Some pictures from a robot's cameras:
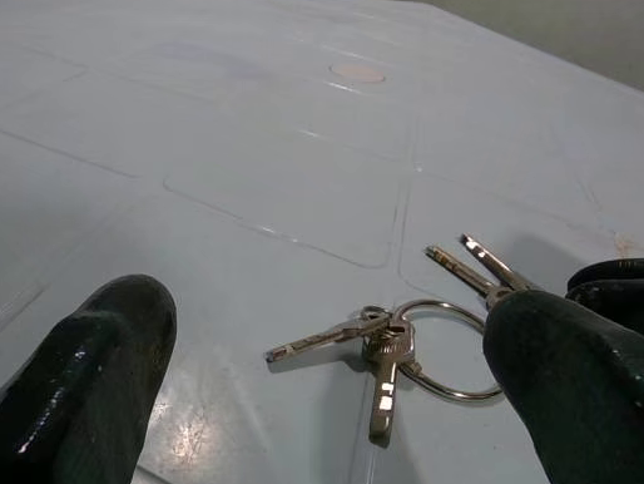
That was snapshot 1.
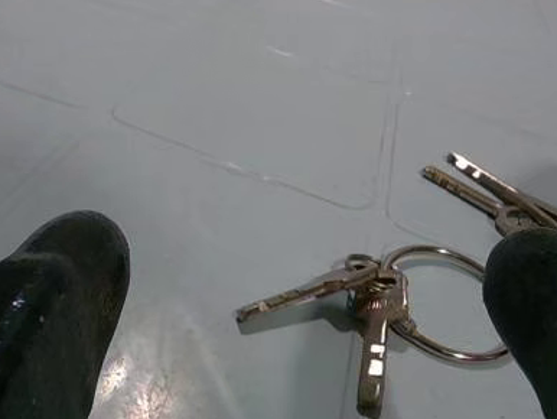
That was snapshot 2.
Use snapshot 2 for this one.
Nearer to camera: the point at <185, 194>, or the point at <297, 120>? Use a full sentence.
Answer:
The point at <185, 194> and the point at <297, 120> differ in depth, and the closer of them is the point at <185, 194>.
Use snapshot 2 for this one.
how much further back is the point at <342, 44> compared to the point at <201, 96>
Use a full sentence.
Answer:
The point at <342, 44> sits deeper in the scene than the point at <201, 96>, by 2.8 in.
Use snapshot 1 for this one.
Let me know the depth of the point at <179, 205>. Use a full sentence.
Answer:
The point at <179, 205> lies at roughly 8.1 in from the camera.
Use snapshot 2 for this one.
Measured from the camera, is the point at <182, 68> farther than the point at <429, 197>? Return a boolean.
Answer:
True
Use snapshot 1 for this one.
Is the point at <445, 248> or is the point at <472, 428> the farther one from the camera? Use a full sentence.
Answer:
Seen from the camera, of the point at <445, 248> and the point at <472, 428> the further one is the point at <445, 248>.
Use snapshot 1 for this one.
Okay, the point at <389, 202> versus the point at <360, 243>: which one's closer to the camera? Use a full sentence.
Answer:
Of the point at <389, 202> and the point at <360, 243>, nearest the camera position is the point at <360, 243>.
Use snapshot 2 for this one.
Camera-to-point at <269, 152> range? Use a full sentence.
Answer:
The point at <269, 152> lies at roughly 8.3 in from the camera.
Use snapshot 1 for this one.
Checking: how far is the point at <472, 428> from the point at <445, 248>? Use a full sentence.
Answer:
Taking depth into account, the point at <472, 428> and the point at <445, 248> are 3.5 in apart.
